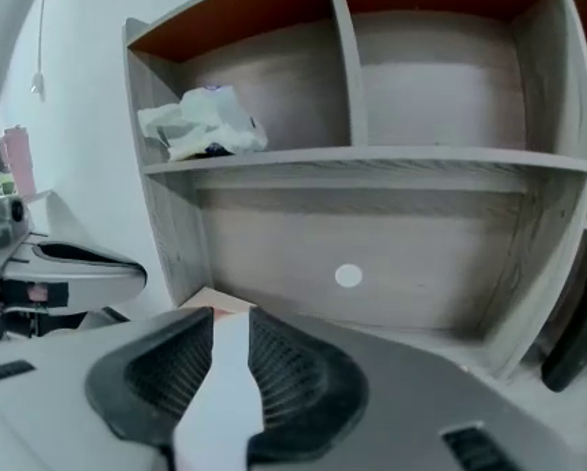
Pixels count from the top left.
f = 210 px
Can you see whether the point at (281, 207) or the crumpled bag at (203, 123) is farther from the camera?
The point at (281, 207) is further away.
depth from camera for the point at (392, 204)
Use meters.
The depth is 0.327 m.
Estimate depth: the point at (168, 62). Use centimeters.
Approximately 25.4 cm.
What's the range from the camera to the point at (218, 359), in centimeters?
Depth: 33.5 cm.
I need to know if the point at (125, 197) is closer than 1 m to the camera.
Yes.
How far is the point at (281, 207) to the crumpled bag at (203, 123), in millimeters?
The distance is about 200 mm.
